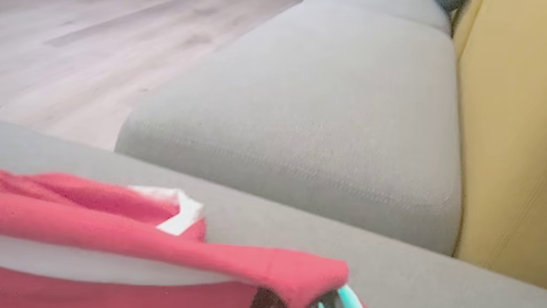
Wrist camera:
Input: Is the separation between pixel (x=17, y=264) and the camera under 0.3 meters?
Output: Yes.
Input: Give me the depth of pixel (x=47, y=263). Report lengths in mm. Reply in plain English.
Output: Along the camera's viewing axis, pixel (x=47, y=263) is 132 millimeters out.
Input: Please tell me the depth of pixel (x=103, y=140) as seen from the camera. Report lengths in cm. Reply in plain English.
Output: Pixel (x=103, y=140) is at a depth of 124.9 centimeters.
